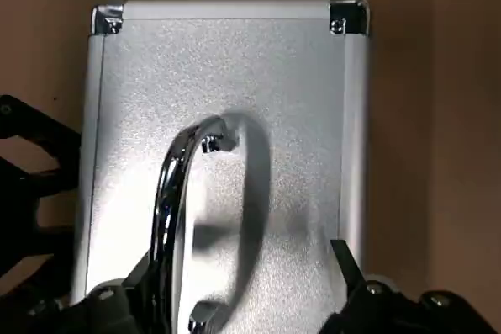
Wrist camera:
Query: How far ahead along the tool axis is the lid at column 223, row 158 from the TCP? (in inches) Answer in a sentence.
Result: In the pointing direction, the distance still to close between the jaws and the lid at column 223, row 158 is 0.7 in.
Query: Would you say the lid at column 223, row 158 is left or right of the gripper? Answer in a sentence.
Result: To bring the tool in line with the lid at column 223, row 158, nudge it left.
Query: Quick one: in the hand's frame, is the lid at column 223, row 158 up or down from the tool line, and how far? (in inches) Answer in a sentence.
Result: In gripper coordinates, the vertical correction needed to align with the lid at column 223, row 158 is 1.6 in up.
